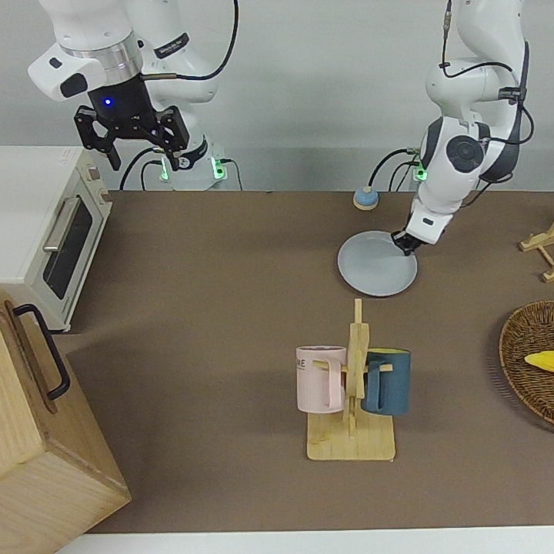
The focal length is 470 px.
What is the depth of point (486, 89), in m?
1.160
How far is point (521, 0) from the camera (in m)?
1.017
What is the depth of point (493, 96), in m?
1.184
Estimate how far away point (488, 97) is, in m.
1.185
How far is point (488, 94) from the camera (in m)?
1.173
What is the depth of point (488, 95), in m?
1.180
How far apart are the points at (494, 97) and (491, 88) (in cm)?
3.3
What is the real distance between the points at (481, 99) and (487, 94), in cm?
2.1
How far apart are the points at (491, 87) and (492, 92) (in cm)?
1.8
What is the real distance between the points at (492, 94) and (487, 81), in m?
0.040
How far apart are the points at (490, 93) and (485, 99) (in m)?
0.022
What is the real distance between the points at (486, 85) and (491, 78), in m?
0.017
